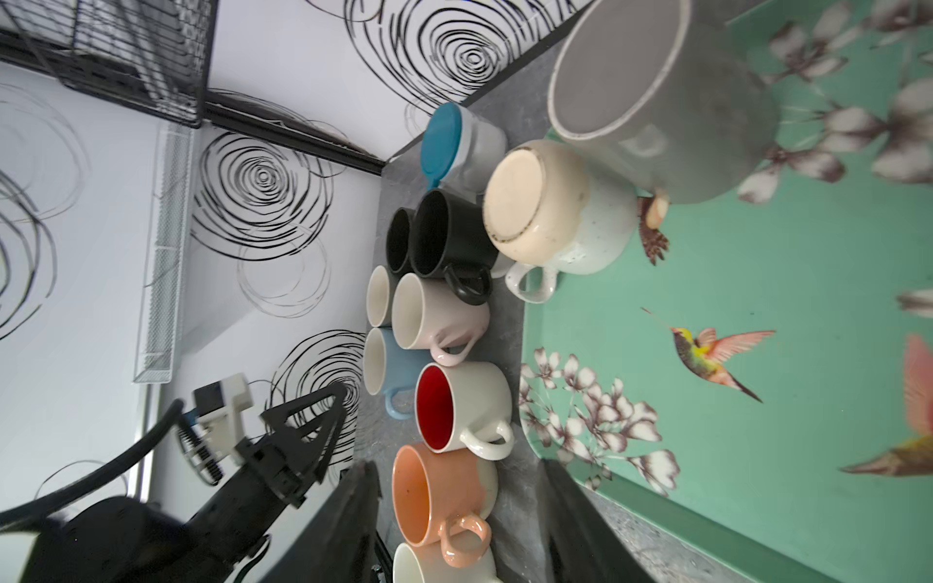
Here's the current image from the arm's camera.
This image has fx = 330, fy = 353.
[request] A rangefinder aimed at the blue mug @ column 393, row 365 accidentally measured the speckled cream mug @ column 559, row 207 instead. Is the resulting reading for the blue mug @ column 393, row 365 too high or too low?
[reply] too low
[request] Would it be a mistake to describe the speckled cream mug @ column 559, row 207 as being to the left of the blue mug @ column 393, row 365 in this photo?
[reply] yes
[request] Trimming a strip off just one side edge, which side, left or right, would you crop to cut out the blue mug @ column 393, row 365 but keep the speckled cream mug @ column 559, row 207?
[reply] left
[request] If you ran a tape measure from the lens to each object, which of the blue mug @ column 393, row 365 or the speckled cream mug @ column 559, row 207 would give the smaller reading?
[reply] the speckled cream mug
[request] Viewing this photo on a small screen that starts at the top and scrolls down, which of the blue mug @ column 393, row 365 or the speckled cream mug @ column 559, row 207 comes into view first?
[reply] the speckled cream mug
